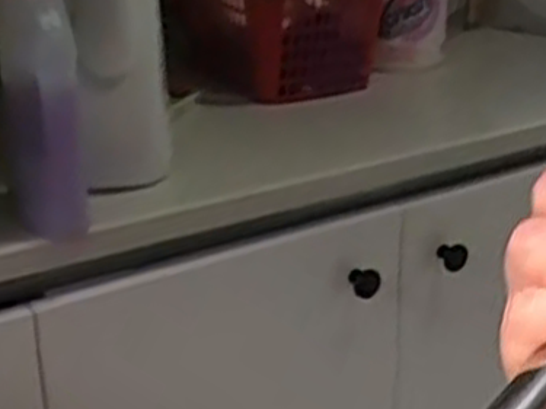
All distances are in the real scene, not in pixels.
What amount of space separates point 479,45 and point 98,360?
63.2cm

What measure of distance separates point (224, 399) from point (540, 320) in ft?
1.930

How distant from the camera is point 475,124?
1.147 metres

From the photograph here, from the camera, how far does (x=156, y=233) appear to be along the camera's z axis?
775 millimetres

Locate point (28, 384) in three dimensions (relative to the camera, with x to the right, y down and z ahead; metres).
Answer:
(-0.182, 0.134, 0.767)

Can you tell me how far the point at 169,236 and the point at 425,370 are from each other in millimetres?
294

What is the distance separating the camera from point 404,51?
1085 millimetres

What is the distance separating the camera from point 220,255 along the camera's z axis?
0.815m

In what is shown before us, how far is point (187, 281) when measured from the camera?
80.4 centimetres

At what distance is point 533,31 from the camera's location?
123.1 centimetres

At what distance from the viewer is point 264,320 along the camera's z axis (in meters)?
0.850

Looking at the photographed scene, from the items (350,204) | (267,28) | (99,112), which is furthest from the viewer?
(267,28)

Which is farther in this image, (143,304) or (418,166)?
(418,166)

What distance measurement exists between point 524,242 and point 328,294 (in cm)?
58.5

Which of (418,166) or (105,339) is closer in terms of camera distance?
(105,339)

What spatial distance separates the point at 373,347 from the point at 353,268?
0.252 ft

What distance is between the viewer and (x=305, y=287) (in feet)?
2.820

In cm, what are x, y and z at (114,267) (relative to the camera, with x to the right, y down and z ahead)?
(-11.9, 4.7, 77.0)

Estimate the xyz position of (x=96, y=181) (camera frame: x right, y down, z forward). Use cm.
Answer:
(-13.1, -1.7, 76.7)

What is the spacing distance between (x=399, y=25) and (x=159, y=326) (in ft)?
1.472

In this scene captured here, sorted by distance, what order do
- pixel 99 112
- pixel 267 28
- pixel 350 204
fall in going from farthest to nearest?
pixel 267 28
pixel 350 204
pixel 99 112

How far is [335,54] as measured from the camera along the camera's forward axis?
1019 mm

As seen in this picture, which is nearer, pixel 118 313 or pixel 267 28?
pixel 118 313
